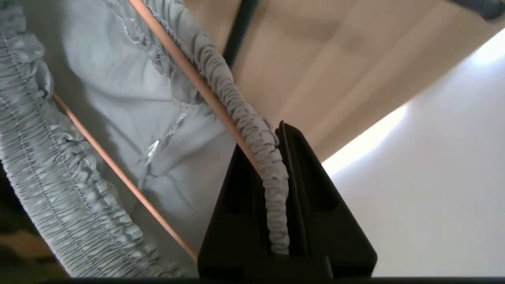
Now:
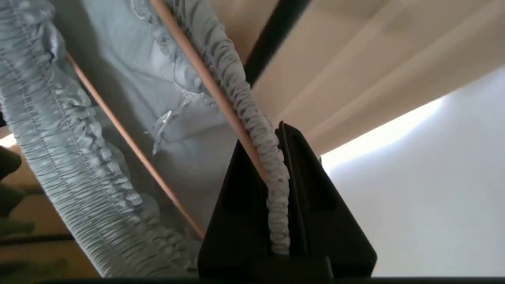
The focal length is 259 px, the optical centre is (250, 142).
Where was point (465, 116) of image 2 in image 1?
[425, 116]
